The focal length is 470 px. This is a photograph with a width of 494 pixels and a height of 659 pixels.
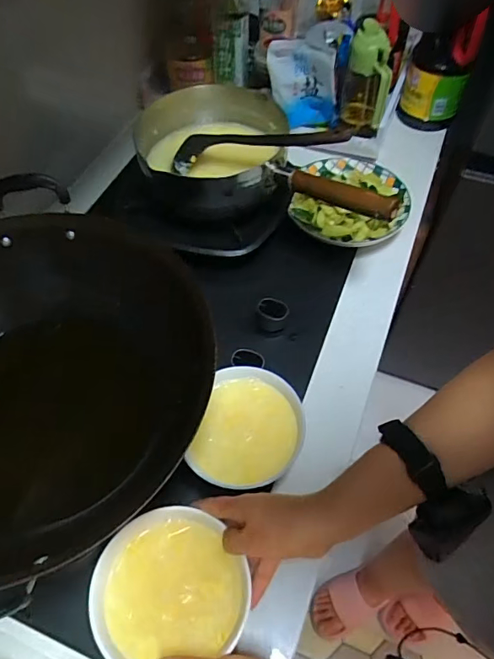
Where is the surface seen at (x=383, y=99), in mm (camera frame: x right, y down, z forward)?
(233, -394, 805)

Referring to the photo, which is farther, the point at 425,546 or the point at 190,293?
the point at 190,293

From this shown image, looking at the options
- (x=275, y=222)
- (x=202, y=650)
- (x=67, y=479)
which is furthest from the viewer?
(x=275, y=222)

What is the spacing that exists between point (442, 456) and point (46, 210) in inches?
18.87

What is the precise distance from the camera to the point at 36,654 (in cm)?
45.8

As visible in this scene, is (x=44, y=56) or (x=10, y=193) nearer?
(x=10, y=193)

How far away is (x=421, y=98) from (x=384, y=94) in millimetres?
144

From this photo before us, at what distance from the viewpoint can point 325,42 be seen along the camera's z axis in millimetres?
897

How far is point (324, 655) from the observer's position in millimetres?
1084

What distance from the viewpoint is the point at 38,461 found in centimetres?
48.1

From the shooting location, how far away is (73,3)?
83.2cm

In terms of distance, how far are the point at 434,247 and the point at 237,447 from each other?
2.177 ft

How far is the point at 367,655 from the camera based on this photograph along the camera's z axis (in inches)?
42.67

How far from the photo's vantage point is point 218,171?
0.704m

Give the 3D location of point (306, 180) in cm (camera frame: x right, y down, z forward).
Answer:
(7.7, -19.2, 60.8)

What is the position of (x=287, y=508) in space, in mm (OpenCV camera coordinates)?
(35, 156, 409)

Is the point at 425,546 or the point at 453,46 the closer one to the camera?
the point at 425,546

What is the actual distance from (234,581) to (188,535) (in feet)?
0.199

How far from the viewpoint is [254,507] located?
1.377ft

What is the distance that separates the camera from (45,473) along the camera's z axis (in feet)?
1.554

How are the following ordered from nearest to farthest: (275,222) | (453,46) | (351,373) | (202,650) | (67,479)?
(202,650) < (67,479) < (351,373) < (275,222) < (453,46)

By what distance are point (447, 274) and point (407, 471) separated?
27.06 inches

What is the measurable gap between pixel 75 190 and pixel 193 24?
44.3cm
